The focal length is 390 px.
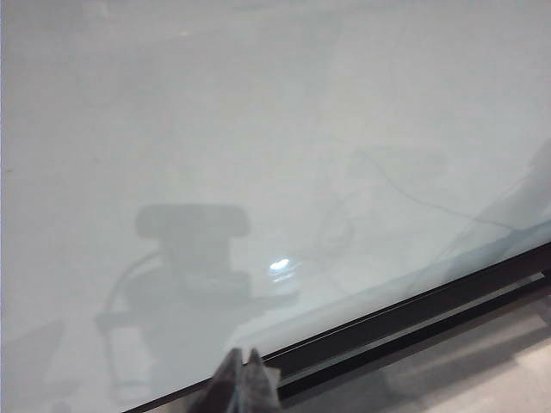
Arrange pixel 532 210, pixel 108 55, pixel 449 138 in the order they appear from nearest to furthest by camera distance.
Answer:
pixel 108 55
pixel 449 138
pixel 532 210

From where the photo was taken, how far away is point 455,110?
34.0cm

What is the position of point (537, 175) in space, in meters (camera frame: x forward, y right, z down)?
(0.463, 0.300, -0.038)

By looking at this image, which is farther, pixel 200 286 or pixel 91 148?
pixel 200 286

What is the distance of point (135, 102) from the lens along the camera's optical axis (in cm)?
23.2

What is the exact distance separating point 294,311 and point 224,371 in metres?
0.354

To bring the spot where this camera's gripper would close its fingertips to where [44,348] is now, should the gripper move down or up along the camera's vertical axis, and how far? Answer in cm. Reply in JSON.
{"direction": "down", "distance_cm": 7.6}

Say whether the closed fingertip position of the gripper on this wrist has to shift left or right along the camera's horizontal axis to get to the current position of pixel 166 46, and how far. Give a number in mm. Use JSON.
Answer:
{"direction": "left", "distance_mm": 55}

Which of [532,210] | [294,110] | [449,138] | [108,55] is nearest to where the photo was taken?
[108,55]

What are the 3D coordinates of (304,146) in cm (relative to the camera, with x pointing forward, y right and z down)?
(29.9, 1.6, -4.7)

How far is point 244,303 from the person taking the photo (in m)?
0.389

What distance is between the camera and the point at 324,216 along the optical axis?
1.170 feet

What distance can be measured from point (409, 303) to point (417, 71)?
1.070 ft

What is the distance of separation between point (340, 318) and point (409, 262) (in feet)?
0.353

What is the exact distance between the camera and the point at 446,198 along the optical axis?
0.417 m

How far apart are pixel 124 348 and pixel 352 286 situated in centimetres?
24.5

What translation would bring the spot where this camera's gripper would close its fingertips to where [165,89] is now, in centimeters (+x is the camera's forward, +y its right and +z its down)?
(13.8, -6.0, -10.8)

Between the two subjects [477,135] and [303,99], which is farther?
[477,135]

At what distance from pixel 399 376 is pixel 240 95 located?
0.845 m

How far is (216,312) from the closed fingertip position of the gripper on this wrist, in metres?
0.297

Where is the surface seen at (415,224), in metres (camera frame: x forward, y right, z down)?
(0.423, 0.143, 0.018)

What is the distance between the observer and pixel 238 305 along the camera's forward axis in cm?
38.6

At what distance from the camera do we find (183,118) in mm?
248

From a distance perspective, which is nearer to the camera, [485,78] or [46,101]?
[46,101]

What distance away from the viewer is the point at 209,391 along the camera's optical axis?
0.081 metres

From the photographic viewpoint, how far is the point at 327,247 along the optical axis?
1.269 ft

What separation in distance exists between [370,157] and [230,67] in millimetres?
150
